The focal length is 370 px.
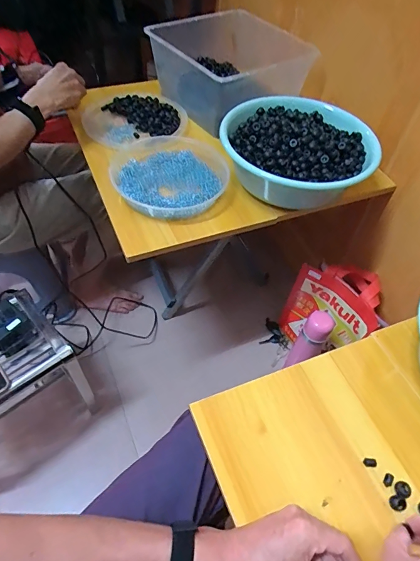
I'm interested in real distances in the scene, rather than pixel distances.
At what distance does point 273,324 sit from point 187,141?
537 millimetres

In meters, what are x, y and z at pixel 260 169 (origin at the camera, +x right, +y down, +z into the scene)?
(0.085, -0.187, 0.644)

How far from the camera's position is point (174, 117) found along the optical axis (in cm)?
79.0

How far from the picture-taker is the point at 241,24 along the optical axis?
82.4 cm

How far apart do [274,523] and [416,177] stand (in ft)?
2.110

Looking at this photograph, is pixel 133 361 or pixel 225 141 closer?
pixel 225 141

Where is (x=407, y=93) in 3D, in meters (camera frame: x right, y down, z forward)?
(0.346, -0.325, 0.673)

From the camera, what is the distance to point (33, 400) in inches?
35.99

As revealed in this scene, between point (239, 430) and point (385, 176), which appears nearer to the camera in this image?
point (239, 430)

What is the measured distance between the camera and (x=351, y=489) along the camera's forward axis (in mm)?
425

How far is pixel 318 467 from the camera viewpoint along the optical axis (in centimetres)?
43.8

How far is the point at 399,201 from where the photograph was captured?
760mm

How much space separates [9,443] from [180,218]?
658 mm

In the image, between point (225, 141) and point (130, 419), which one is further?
point (130, 419)

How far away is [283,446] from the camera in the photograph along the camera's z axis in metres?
0.453

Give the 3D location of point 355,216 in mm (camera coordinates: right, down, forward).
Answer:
(350, -153, 911)

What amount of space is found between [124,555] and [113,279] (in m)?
0.853

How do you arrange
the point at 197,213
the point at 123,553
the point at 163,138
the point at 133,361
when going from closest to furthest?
the point at 123,553 → the point at 197,213 → the point at 163,138 → the point at 133,361

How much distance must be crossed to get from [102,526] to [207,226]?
47.6cm

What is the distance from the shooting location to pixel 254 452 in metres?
0.455

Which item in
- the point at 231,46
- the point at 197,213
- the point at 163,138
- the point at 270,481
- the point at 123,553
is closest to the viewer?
the point at 123,553

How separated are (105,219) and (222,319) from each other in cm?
43.1

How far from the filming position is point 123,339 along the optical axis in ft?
3.281
